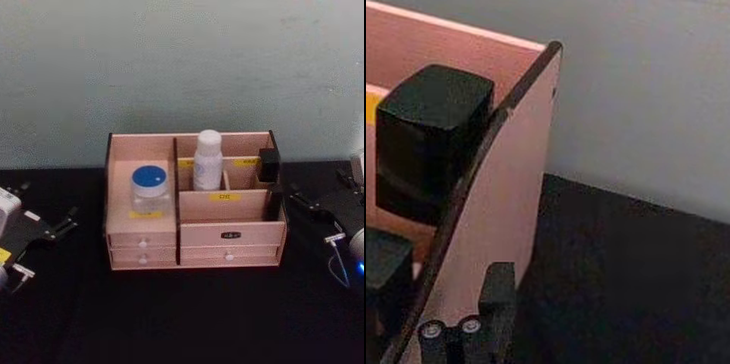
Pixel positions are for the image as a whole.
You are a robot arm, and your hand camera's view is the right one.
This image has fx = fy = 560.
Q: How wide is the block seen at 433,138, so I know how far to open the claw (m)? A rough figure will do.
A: 0.03 m or so.
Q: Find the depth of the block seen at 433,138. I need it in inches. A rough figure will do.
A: About 7 in.
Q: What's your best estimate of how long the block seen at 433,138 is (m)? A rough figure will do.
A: Looks like 0.05 m.
